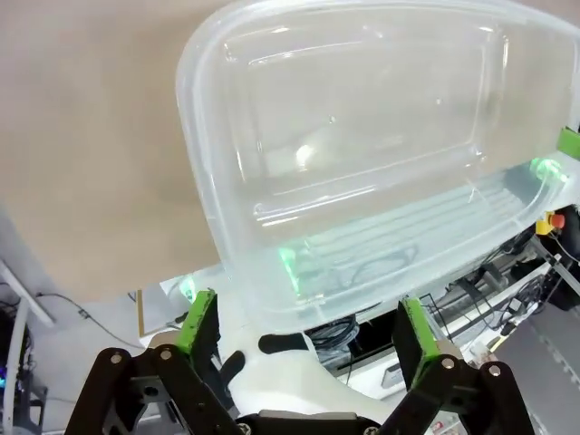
the spot at pixel <460, 128> → the spot at pixel <15, 212> length (mm)	425
the spot at pixel <213, 262> distance to camera (mm)	303
depth to the spot at pixel <460, 128> (mm)	306
camera-to-spot at pixel <485, 30> distance (mm)	241
closer to camera (the spot at pixel <25, 230> vs the spot at pixel <544, 82>)	spot at pixel <25, 230>
